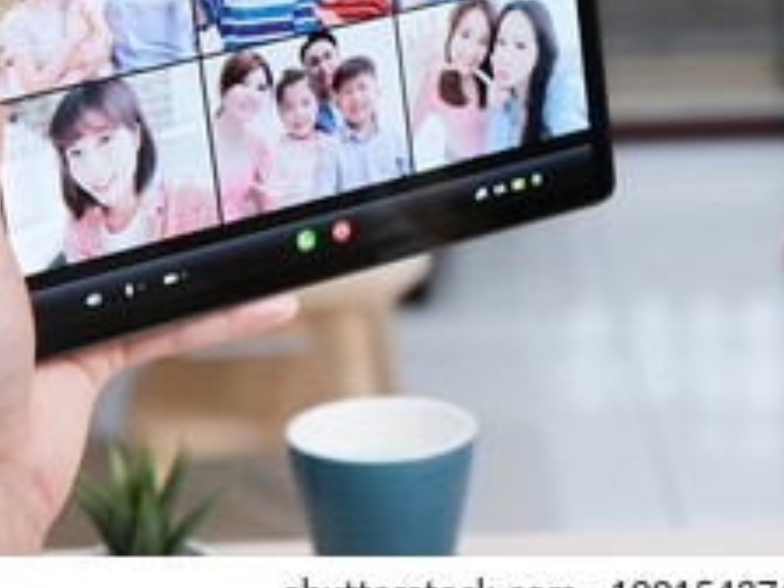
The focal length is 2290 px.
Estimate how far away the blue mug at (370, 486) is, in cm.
89.1
